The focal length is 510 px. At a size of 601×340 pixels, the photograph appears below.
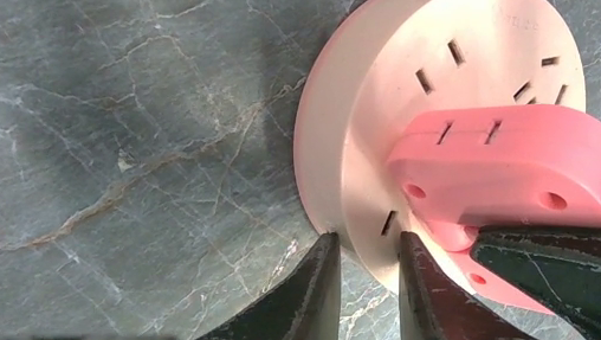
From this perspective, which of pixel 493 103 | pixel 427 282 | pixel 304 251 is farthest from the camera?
pixel 304 251

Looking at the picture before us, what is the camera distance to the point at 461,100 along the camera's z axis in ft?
0.463

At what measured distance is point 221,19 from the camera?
137 millimetres

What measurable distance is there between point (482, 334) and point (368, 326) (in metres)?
0.121

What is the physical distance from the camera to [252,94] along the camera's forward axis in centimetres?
14.6

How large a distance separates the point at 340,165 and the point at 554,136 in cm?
5.4

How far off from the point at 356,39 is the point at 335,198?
4.4 centimetres

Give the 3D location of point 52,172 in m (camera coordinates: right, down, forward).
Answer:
(-0.058, 0.001, 0.130)

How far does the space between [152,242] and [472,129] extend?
0.295 feet

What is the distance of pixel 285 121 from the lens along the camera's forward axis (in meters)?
0.153

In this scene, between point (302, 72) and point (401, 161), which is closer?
point (401, 161)

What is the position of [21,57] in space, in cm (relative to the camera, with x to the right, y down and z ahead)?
(-6.0, -2.4, 12.1)

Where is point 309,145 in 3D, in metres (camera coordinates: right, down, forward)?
(0.003, -0.007, 0.146)

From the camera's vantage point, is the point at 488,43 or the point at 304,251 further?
the point at 304,251

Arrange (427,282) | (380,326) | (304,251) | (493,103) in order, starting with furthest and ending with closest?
(380,326)
(304,251)
(493,103)
(427,282)

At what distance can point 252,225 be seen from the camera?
0.157 metres

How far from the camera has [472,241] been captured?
128 mm

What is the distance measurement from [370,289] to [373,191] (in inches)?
2.49

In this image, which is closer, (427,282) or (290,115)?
(427,282)

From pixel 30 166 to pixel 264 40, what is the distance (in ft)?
0.212

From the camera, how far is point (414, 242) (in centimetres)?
13.1

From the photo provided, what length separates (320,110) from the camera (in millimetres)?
142

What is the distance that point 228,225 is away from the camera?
0.505ft
